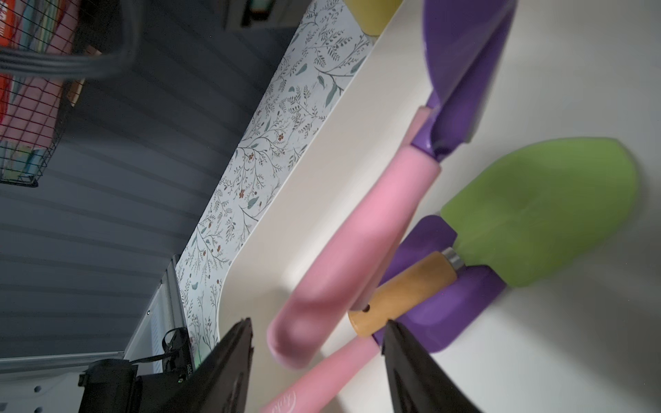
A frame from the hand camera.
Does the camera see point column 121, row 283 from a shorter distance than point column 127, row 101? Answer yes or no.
No.
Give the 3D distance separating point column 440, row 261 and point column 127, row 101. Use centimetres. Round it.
About 53 cm.
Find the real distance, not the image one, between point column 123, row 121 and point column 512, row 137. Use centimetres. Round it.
About 56 cm.
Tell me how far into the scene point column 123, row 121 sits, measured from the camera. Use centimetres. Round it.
About 42 cm.
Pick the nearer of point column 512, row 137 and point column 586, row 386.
Point column 586, row 386.
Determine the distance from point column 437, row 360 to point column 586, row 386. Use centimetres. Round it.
About 7 cm.
